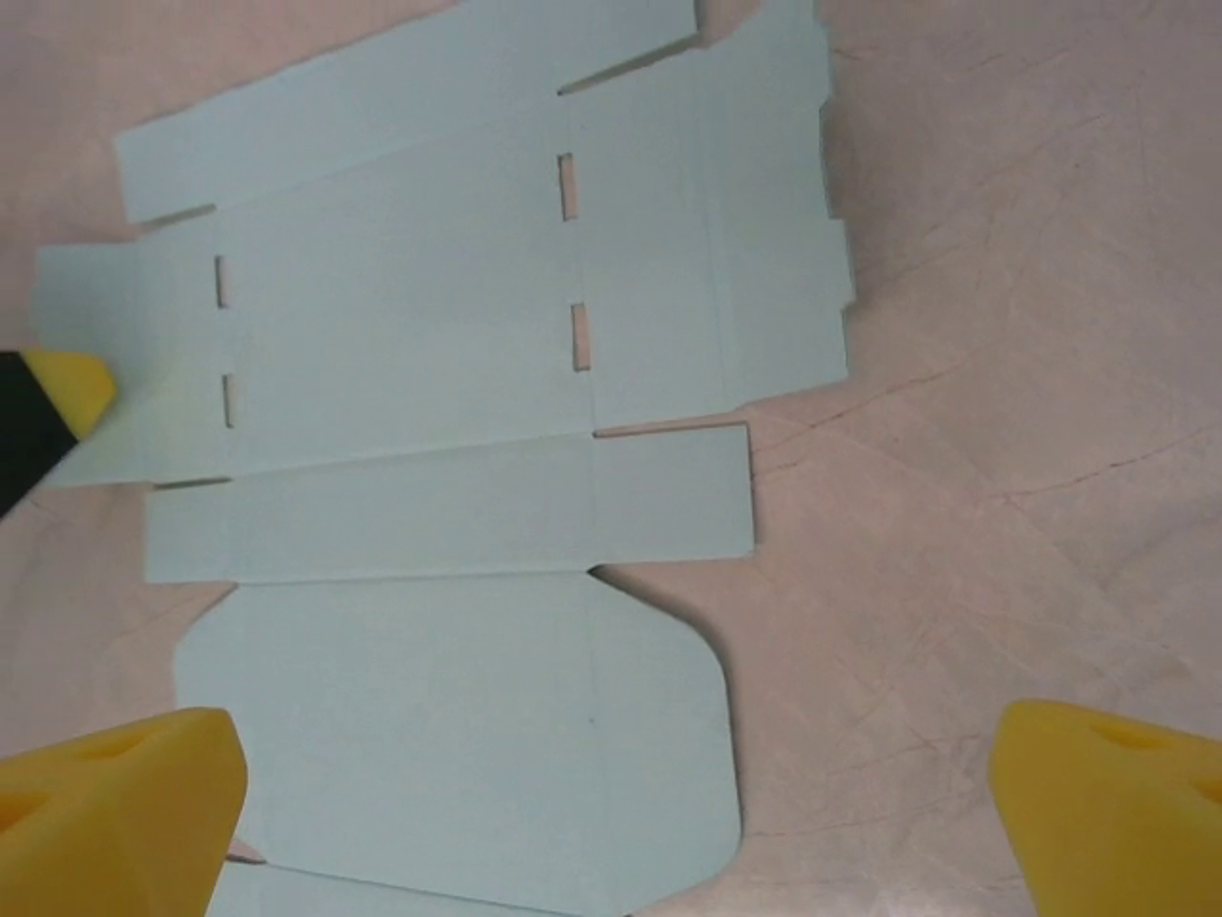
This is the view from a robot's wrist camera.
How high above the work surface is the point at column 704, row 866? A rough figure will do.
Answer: 0 millimetres.
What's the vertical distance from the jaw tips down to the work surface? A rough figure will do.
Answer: 113 millimetres.
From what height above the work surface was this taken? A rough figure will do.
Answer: 198 millimetres.
